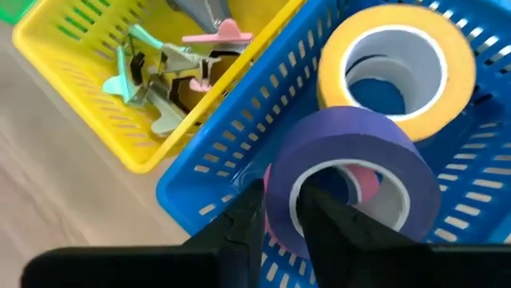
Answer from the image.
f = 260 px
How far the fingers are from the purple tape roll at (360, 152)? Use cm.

3.7

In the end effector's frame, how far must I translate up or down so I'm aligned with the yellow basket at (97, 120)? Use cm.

2.3 up

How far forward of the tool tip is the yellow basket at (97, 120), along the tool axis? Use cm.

2.2

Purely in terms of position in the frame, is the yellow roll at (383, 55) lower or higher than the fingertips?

higher

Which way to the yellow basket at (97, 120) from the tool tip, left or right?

left

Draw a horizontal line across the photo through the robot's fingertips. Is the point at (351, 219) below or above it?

below

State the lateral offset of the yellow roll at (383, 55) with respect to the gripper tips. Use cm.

4.7 right

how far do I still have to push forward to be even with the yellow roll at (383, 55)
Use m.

0.031

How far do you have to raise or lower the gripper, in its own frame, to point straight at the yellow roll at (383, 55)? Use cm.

5.2 up

